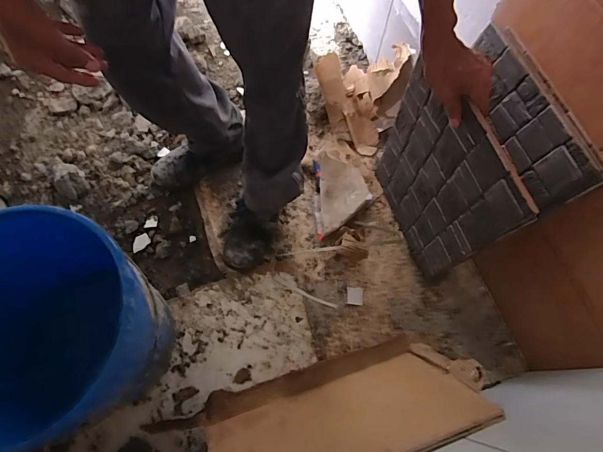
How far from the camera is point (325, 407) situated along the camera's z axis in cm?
72.5

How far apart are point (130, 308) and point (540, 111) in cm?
66.9

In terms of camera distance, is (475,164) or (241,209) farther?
(241,209)

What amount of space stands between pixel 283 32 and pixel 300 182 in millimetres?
353

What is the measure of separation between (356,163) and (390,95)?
0.190 meters

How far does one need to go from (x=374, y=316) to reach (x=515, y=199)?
1.554ft

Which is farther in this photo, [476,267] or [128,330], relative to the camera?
[476,267]

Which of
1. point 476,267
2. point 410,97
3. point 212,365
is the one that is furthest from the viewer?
point 476,267

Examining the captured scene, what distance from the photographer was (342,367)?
2.740ft

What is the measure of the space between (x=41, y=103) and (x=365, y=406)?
1.063m

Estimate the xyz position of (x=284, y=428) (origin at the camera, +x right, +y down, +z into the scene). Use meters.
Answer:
(-0.031, 0.361, 0.689)

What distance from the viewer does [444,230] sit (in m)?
0.714

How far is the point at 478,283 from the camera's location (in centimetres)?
91.5

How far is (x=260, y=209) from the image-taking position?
0.822 meters

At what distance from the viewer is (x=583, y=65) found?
0.539 metres

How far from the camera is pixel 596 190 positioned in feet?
1.876

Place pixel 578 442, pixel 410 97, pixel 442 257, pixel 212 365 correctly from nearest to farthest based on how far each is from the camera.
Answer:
pixel 578 442, pixel 410 97, pixel 442 257, pixel 212 365

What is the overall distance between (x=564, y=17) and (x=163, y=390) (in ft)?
3.128

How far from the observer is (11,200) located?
92.9 cm

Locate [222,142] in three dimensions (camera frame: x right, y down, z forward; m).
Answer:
(-0.177, -0.187, 0.869)

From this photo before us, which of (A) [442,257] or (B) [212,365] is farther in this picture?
(B) [212,365]

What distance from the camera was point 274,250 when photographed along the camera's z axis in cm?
92.1

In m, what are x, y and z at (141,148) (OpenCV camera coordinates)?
(-0.414, -0.201, 1.002)
